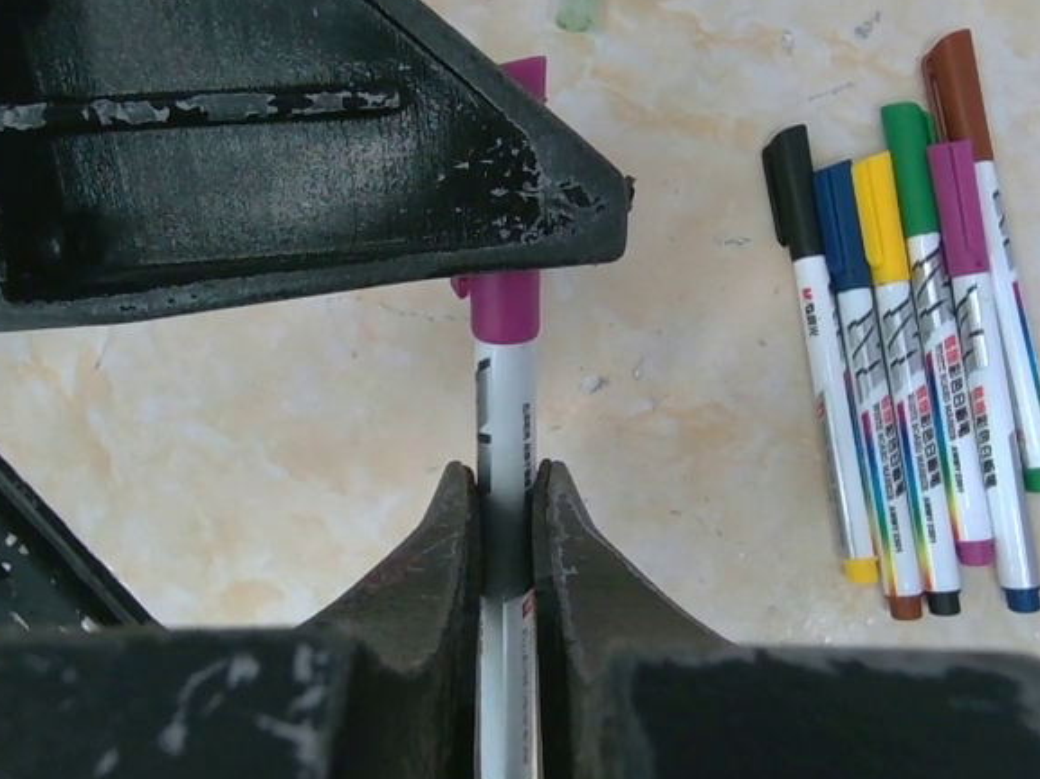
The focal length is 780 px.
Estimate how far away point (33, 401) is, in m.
0.288
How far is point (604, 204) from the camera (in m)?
0.112
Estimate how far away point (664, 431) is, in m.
0.251
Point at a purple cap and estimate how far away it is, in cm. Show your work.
Pixel: (954, 175)
Endpoints: (948, 142), (969, 272)
Size in pixels = sqrt((969 - 948)**2 + (272 - 142)**2) = 132 px
Physical size ~ 3.9 cm
Depth = focal length * physical size / size in pixels = 780 * 3.9 / 132 = 23.0 cm
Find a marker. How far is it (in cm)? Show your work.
Pixel: (788, 157)
Endpoints: (782, 130), (858, 583)
Size in pixels = sqrt((858 - 782)**2 + (583 - 130)**2) = 459 px
Physical size ~ 13.9 cm
Depth = focal length * physical size / size in pixels = 780 * 13.9 / 459 = 23.6 cm
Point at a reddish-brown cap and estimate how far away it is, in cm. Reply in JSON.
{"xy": [948, 67], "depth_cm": 23.6}
